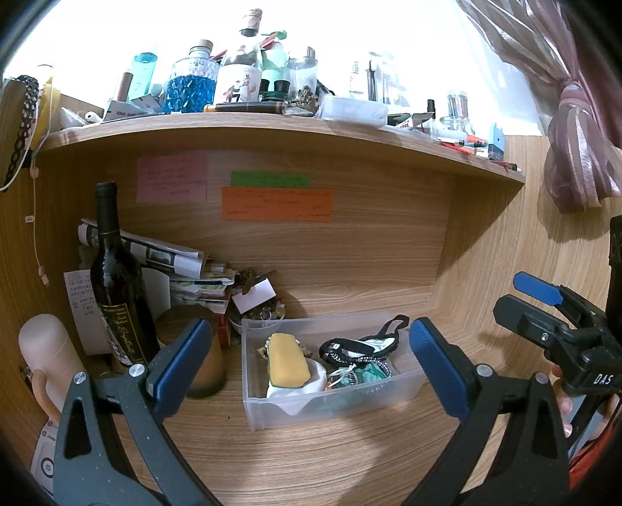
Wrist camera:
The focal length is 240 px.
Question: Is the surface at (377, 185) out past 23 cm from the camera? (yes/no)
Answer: Yes.

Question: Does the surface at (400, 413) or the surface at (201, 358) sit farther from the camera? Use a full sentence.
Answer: Of the two, the surface at (400, 413) and the surface at (201, 358), the farther is the surface at (400, 413).

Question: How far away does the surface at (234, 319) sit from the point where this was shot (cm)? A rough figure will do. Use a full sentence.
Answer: Along the camera's viewing axis, the surface at (234, 319) is 38 cm out.

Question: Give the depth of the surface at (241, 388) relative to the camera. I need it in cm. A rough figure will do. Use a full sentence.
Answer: The surface at (241, 388) lies at roughly 30 cm from the camera.

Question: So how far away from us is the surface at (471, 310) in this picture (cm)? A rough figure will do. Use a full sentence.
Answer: The estimated depth of the surface at (471, 310) from the camera is 44 cm.

